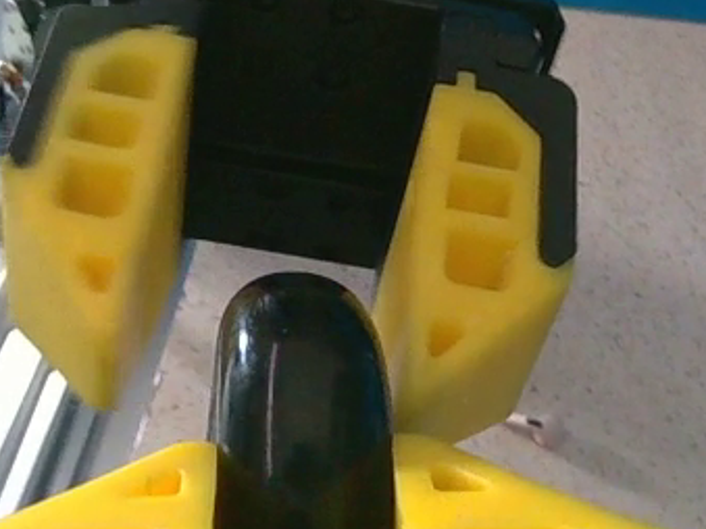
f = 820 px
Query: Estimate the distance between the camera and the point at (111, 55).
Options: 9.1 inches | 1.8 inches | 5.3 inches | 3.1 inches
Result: 5.3 inches
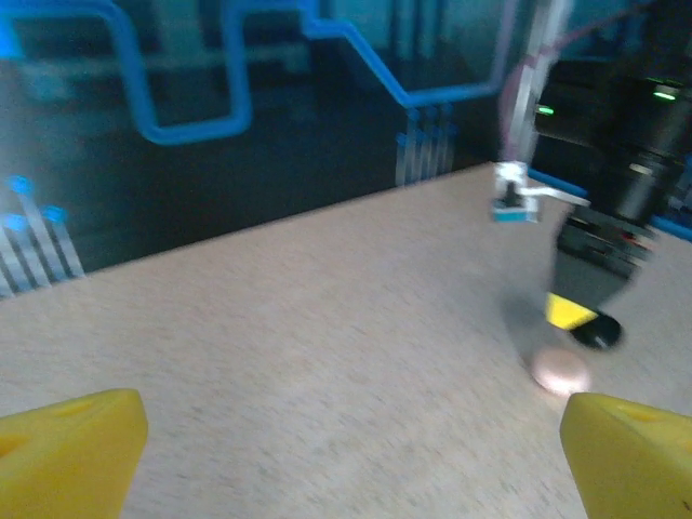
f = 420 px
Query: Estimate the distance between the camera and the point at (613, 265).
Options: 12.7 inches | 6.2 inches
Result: 12.7 inches
